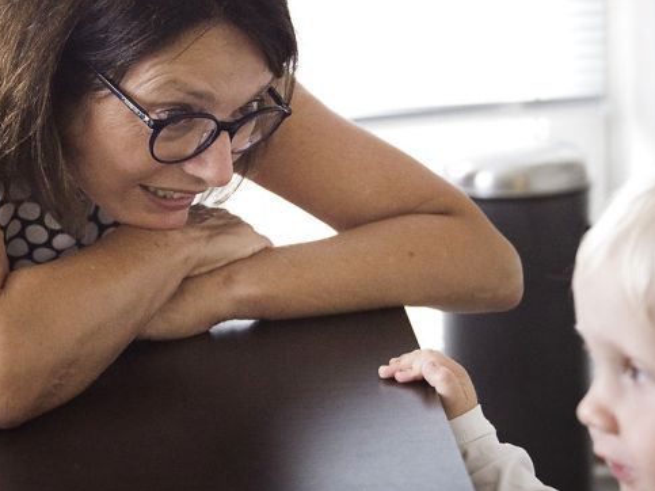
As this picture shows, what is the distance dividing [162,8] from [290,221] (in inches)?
76.5

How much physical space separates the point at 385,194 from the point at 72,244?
34 centimetres

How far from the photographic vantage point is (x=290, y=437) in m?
1.26

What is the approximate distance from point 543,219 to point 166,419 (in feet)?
6.37

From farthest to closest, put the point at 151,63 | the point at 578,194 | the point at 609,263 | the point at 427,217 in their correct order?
the point at 578,194
the point at 427,217
the point at 151,63
the point at 609,263

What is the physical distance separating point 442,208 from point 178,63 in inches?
16.2

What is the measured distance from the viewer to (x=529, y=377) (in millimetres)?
3205

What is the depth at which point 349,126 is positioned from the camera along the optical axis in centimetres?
188

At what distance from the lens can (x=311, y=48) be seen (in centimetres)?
349

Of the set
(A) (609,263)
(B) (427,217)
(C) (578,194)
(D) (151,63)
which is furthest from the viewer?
(C) (578,194)

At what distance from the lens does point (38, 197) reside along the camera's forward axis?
163cm

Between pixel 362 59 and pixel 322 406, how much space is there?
7.25 feet

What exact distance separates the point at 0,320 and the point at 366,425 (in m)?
0.32

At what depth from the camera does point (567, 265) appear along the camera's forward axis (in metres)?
3.18

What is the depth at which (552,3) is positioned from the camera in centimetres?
356

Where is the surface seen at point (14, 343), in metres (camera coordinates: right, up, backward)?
(-0.25, -0.08, -1.33)

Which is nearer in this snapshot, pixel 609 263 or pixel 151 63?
pixel 609 263

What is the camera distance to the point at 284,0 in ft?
5.30

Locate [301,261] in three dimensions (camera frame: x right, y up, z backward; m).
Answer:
(-0.03, -0.02, -1.65)

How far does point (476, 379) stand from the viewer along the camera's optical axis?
10.6 ft

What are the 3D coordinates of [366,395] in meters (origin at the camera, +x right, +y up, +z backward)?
(0.03, -0.12, -1.37)

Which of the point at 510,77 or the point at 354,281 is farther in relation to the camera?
the point at 510,77

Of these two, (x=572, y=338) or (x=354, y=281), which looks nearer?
(x=354, y=281)
